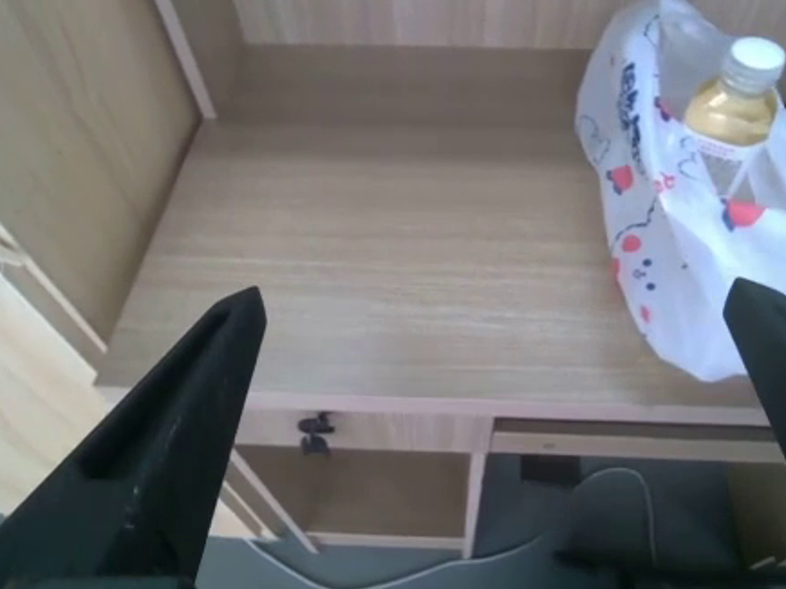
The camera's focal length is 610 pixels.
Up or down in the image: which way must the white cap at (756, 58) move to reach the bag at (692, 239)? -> Down
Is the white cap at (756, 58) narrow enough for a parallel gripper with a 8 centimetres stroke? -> Yes
